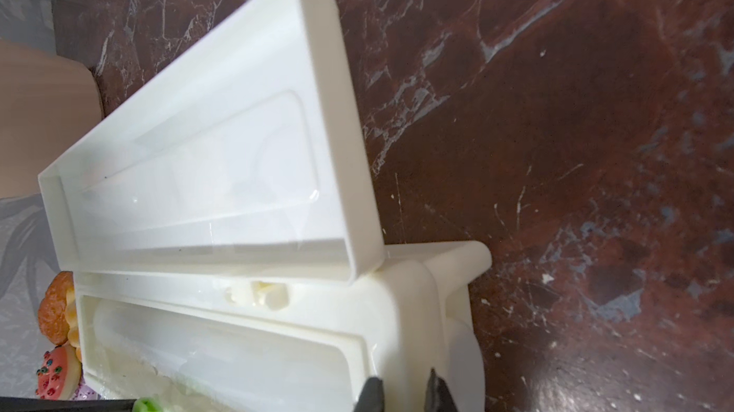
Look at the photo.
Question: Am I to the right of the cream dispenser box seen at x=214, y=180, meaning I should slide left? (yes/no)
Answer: yes

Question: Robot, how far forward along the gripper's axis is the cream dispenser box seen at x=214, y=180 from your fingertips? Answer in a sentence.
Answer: The along-axis distance from the fingertips to the cream dispenser box seen at x=214, y=180 works out to 56mm.

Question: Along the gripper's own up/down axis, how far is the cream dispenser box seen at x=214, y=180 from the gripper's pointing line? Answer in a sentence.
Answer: Measured in the wrist cam image, the cream dispenser box seen at x=214, y=180's vertical distance from the end effector's aim line is 32mm up.

